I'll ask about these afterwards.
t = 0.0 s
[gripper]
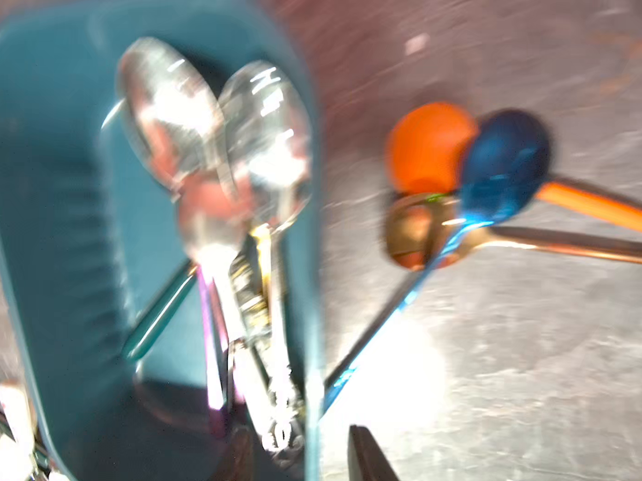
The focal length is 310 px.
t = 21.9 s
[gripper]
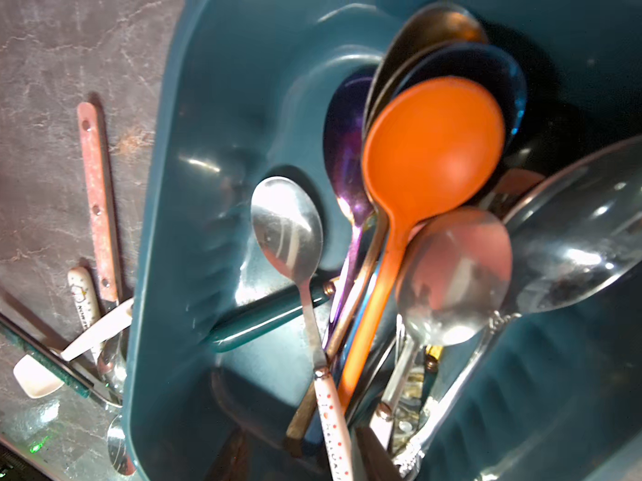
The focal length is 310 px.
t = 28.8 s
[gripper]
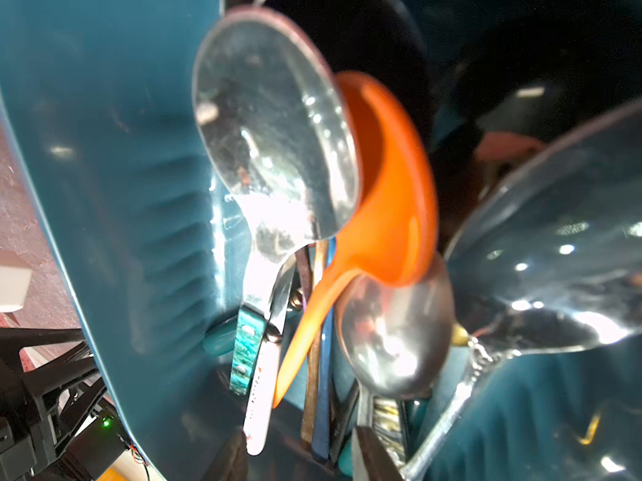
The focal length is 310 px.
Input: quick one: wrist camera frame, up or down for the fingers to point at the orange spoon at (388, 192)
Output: Up.
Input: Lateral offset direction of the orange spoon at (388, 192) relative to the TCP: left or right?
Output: Right.
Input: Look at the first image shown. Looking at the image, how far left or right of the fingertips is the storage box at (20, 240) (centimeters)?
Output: Left by 15 cm.
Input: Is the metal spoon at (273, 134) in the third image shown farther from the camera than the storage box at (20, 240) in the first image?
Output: No.
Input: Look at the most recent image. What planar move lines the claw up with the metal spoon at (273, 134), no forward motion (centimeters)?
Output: Left by 1 cm; up by 8 cm.
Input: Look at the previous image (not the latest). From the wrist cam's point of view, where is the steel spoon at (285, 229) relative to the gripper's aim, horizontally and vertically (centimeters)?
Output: Left by 1 cm; up by 3 cm.
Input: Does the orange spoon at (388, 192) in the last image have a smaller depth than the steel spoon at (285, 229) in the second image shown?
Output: Yes.
